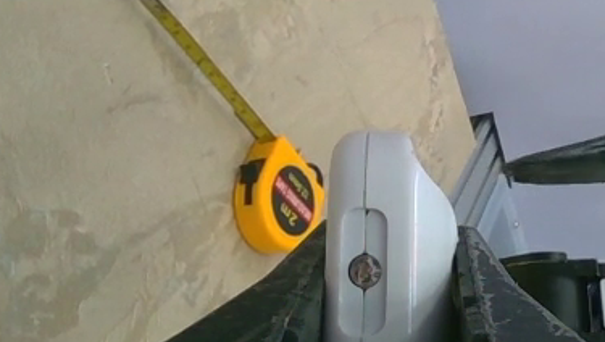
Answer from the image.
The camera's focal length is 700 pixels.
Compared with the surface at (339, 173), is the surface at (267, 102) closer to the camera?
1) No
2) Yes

1) No

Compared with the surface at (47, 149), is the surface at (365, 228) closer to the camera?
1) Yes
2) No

1) Yes

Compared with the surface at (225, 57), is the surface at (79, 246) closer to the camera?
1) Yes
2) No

1) Yes

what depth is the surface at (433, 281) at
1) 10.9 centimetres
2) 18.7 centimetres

1) 10.9 centimetres

